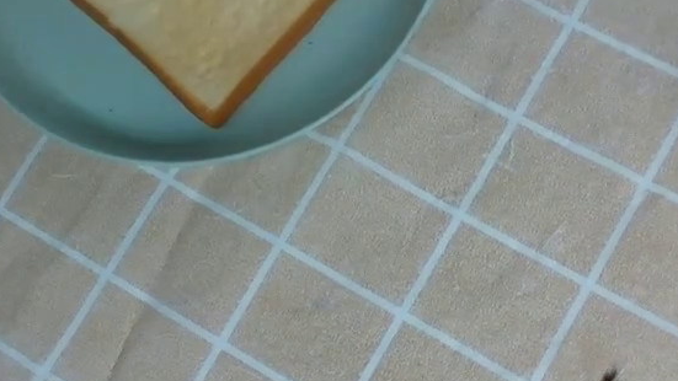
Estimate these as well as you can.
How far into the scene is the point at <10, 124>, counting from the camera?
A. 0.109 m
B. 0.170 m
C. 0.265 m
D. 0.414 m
D

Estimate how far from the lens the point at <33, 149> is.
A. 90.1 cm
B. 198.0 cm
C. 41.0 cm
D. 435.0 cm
C

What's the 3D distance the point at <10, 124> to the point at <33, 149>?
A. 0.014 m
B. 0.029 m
A

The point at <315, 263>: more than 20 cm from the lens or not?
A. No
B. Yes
B

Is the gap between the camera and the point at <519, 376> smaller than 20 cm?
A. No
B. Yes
A

